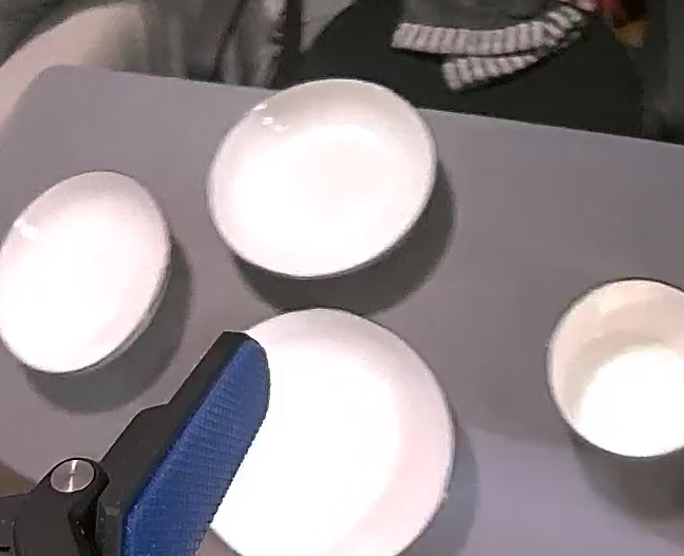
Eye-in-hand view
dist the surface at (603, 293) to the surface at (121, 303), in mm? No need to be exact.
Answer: 324 millimeters
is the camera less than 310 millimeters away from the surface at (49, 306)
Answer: no
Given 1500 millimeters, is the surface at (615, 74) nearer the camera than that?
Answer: yes
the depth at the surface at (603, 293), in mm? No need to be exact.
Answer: 356 millimeters
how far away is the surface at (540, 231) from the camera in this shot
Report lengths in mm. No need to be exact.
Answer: 426 millimeters
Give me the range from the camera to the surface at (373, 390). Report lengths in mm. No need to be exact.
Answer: 396 millimeters
